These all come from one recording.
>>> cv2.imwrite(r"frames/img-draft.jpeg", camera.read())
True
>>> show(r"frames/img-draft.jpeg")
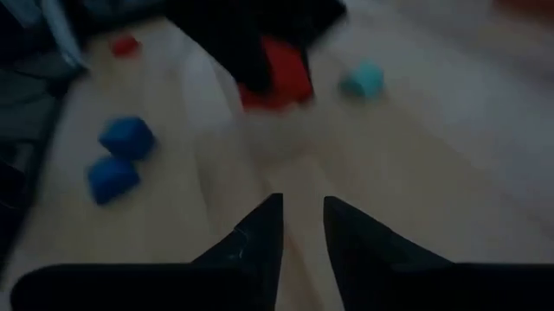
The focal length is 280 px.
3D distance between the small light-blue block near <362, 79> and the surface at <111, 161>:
9.3 in
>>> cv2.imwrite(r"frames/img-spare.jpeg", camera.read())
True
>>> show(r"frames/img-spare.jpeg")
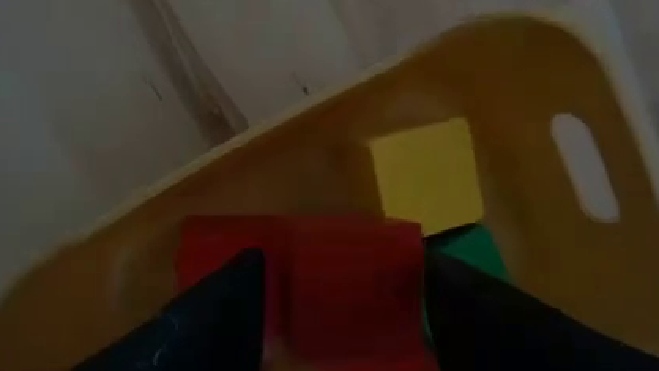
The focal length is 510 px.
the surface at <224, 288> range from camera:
3.3 in
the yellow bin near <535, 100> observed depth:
5.3 in
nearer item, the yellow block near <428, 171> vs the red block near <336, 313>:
the red block
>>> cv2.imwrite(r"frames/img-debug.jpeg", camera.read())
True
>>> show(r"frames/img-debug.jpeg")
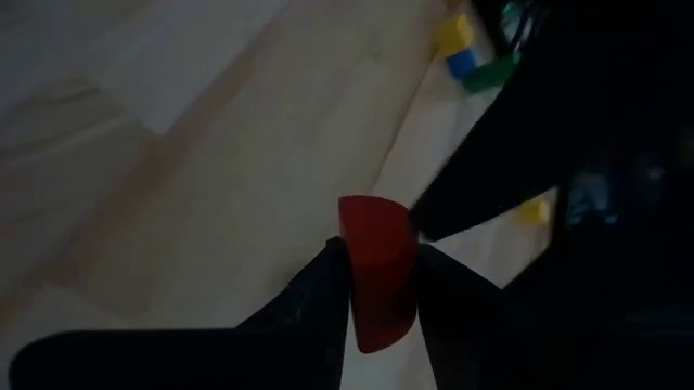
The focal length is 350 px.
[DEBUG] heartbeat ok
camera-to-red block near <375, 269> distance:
3.5 in
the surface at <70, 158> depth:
6.1 in
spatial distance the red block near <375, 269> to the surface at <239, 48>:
7.4 in
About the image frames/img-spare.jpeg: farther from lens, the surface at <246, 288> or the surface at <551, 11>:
the surface at <551, 11>
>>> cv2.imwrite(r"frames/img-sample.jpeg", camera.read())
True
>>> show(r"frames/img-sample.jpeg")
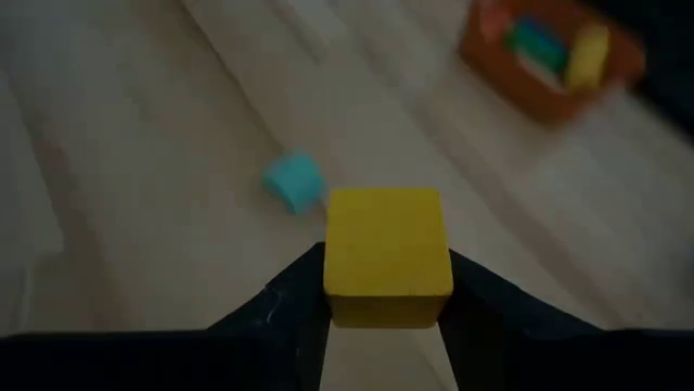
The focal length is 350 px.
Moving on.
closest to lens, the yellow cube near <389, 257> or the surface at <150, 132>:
the yellow cube near <389, 257>
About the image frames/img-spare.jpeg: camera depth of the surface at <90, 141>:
5.8 in
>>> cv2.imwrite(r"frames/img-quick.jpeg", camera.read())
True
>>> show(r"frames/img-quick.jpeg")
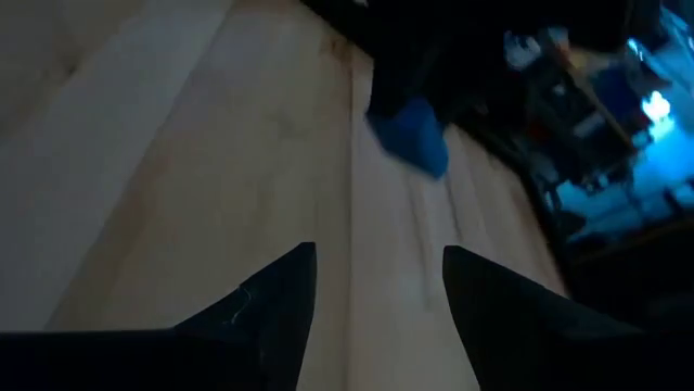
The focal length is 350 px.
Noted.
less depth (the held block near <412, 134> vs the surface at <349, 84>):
the held block near <412, 134>
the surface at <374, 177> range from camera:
12.6 in
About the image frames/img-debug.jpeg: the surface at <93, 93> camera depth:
6.4 in
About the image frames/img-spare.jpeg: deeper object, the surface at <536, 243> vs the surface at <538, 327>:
the surface at <536, 243>
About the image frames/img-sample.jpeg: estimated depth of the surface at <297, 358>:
2.6 in
